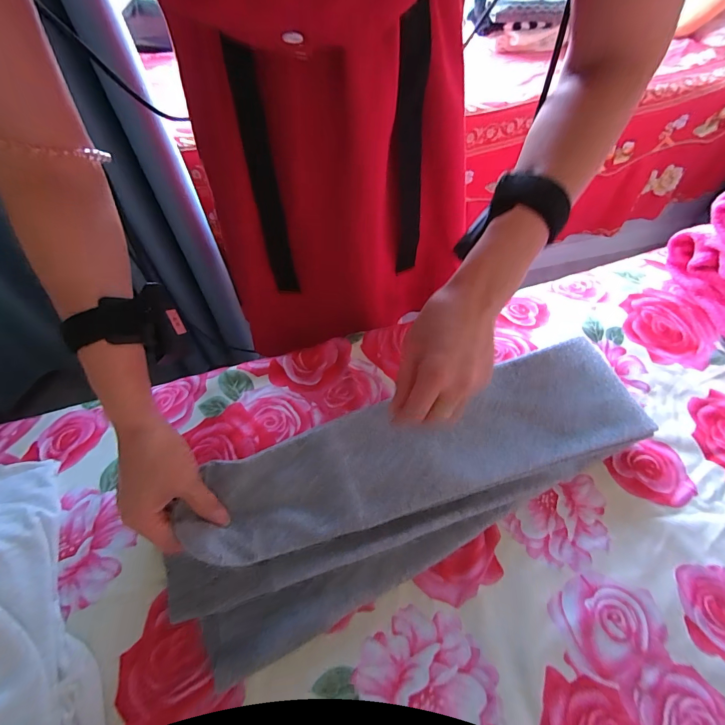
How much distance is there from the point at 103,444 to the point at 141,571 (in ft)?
0.514

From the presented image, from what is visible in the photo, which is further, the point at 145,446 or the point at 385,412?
the point at 385,412

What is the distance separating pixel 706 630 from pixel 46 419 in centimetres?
71.5

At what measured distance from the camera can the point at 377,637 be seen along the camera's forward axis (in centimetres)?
30.6

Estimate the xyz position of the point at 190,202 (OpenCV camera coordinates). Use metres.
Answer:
(-0.285, -0.266, 0.591)

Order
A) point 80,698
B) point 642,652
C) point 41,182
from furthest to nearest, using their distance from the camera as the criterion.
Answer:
point 642,652 > point 80,698 > point 41,182

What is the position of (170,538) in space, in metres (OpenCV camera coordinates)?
(-0.152, 0.140, 0.282)

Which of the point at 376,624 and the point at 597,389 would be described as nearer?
the point at 376,624

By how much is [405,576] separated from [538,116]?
402 mm

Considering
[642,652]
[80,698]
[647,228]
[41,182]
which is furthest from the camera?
[647,228]

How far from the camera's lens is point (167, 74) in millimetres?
862

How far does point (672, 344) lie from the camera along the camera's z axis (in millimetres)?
476

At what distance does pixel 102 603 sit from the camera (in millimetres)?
311

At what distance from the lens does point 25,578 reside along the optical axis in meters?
0.312

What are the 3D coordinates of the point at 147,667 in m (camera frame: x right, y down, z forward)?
(-0.173, 0.246, 0.288)

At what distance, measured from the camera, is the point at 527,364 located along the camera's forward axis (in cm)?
38.1

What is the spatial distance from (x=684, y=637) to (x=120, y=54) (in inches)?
32.86

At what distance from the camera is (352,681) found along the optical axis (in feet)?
0.941

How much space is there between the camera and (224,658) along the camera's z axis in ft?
0.944

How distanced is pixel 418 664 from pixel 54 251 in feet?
1.394

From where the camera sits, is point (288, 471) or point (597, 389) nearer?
point (288, 471)

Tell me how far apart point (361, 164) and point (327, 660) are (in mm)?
472

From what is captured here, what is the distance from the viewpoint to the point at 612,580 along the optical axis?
33.3 cm
